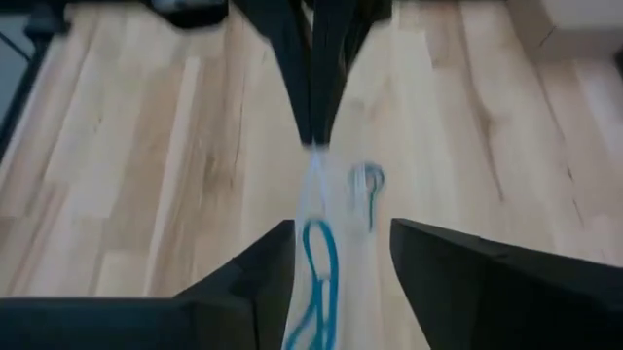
### gap between jaw tips and the cardboard box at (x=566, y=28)?
Roughly 40.9 cm.

